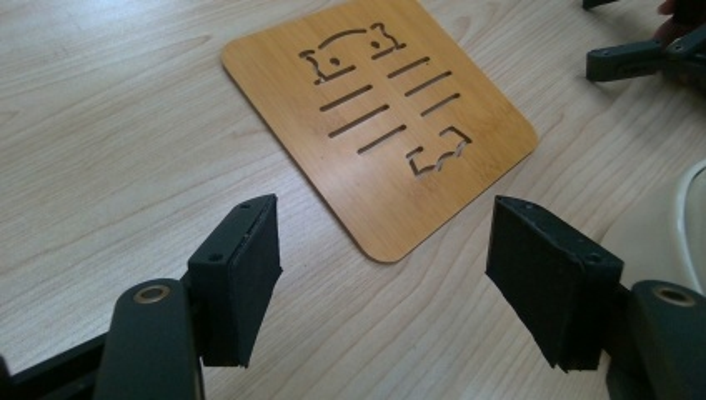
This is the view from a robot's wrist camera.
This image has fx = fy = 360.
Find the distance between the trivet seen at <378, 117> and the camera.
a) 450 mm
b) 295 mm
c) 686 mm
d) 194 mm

d

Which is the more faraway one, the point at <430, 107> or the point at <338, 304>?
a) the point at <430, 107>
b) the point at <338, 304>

a

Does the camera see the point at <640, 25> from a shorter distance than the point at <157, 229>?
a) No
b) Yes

a

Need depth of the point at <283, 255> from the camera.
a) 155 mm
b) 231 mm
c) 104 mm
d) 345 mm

a

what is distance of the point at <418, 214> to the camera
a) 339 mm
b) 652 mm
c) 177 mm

c

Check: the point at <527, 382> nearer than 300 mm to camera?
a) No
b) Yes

b

